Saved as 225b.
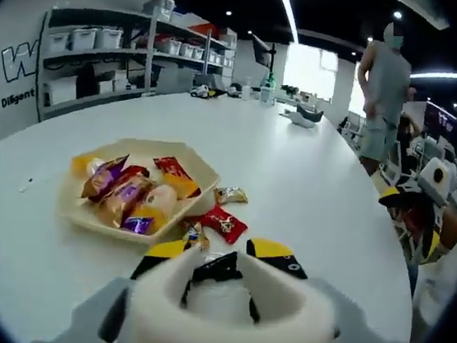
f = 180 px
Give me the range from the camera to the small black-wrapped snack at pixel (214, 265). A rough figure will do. about 0.13 m
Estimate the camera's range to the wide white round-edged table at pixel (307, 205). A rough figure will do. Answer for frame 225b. about 0.24 m
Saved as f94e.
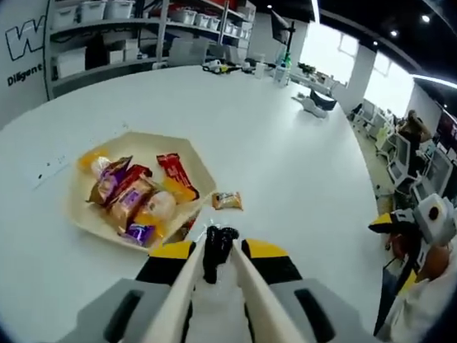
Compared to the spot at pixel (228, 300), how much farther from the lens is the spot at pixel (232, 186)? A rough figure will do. about 0.12 m
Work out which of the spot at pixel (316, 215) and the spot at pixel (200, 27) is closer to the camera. the spot at pixel (316, 215)
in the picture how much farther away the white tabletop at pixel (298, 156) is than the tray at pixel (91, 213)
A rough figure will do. about 0.21 m
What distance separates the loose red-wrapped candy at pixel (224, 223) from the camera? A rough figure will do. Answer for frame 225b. about 0.17 m
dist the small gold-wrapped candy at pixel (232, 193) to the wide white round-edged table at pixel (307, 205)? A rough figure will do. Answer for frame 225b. about 0.12 m
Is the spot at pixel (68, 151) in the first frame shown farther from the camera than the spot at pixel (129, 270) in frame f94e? yes
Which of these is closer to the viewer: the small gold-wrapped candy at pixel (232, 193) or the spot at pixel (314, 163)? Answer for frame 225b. the small gold-wrapped candy at pixel (232, 193)
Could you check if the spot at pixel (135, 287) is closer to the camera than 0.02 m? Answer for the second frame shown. no
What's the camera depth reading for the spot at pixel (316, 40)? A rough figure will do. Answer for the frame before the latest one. about 3.65 m
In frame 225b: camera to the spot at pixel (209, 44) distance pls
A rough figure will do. about 2.64 m
